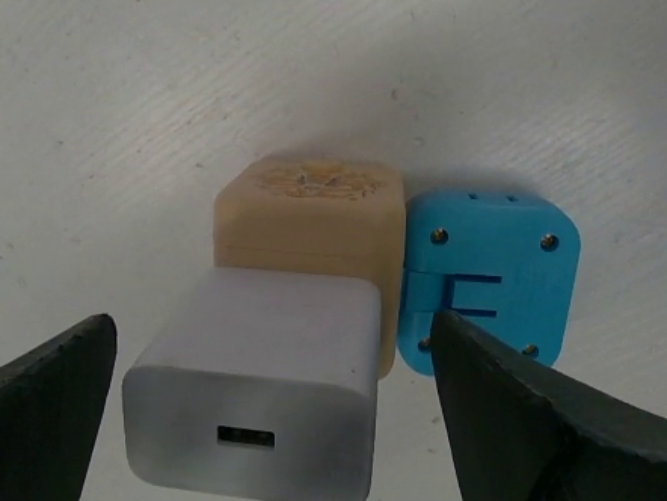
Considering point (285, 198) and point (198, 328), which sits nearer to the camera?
point (198, 328)

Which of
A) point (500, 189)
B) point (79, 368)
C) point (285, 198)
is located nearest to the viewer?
point (79, 368)

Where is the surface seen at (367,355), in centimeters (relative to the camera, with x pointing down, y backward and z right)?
(2.3, -13.2, 0.7)

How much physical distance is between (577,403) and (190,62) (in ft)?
0.572

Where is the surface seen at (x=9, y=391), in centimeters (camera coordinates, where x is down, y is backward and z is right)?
(2.3, -9.2, -5.2)

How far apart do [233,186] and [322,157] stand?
0.048 metres

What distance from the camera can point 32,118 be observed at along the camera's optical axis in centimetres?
22.2

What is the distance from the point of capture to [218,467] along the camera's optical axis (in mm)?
129

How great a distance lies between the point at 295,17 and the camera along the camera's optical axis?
0.200 meters

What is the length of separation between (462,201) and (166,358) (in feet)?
0.362

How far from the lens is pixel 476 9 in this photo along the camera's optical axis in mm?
194

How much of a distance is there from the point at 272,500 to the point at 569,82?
0.529ft

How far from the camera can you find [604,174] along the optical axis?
20.9 centimetres

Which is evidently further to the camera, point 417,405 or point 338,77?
point 417,405

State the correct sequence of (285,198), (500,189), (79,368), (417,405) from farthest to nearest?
(417,405) > (500,189) > (285,198) > (79,368)

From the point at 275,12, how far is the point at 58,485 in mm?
159

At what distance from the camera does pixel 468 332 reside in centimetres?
12.3

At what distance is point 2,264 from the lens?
0.245 metres

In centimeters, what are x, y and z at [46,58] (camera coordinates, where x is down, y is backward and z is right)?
(-7.3, -21.3, -10.9)

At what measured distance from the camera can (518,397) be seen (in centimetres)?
9.3

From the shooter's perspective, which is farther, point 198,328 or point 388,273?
point 388,273

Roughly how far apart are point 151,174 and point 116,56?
0.149 ft

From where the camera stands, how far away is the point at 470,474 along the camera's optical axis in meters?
0.120
